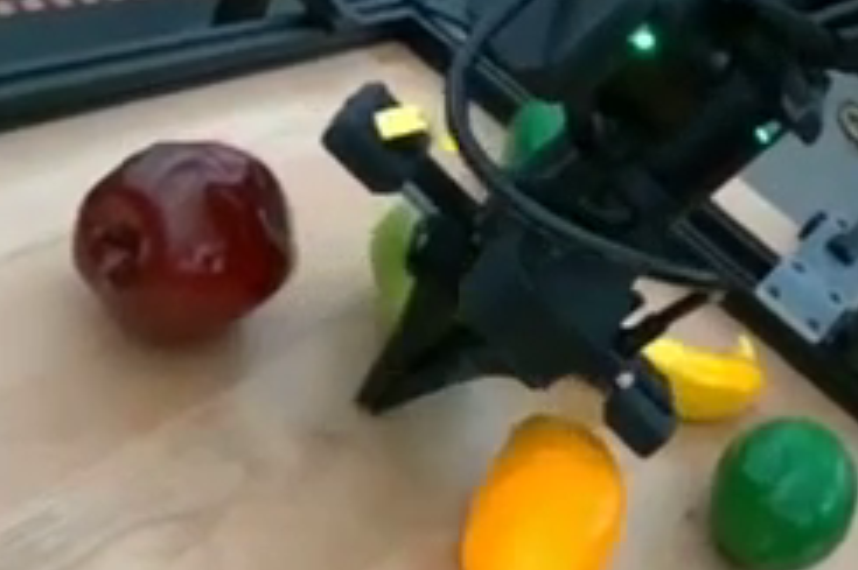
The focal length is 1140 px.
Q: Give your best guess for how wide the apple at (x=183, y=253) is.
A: 3.2 inches.
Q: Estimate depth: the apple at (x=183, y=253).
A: 16.1 inches.
